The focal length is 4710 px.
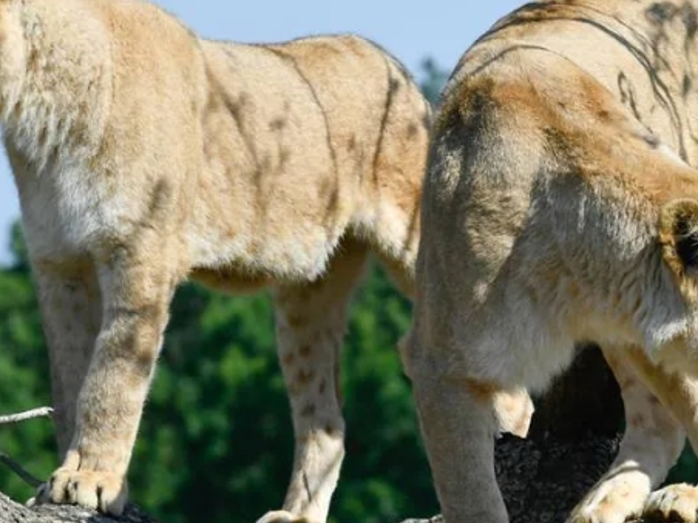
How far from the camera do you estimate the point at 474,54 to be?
48.3 ft

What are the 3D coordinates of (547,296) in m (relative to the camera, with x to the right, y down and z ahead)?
(0.56, 0.10, 13.25)

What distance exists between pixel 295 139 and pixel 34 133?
1964mm

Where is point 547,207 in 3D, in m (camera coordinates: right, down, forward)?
(0.56, -0.15, 13.24)

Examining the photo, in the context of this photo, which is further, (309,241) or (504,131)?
(309,241)

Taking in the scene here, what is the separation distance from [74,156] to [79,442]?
130 cm

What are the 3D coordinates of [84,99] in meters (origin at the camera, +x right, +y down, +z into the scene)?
(-0.93, -0.57, 16.50)

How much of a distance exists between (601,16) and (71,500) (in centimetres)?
263

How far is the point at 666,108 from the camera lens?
15.9 m

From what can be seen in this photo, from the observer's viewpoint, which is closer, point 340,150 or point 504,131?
point 504,131

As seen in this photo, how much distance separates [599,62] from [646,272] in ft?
6.71

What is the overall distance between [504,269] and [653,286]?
426 mm

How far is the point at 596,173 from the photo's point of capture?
1317 cm

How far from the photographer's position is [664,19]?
640 inches

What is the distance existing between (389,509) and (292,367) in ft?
197

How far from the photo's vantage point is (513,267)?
43.3 feet

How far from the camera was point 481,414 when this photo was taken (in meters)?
13.5

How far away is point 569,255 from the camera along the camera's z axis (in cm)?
1324

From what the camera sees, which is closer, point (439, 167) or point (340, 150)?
point (439, 167)

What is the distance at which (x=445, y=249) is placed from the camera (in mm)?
13458

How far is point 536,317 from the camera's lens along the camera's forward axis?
13258 millimetres
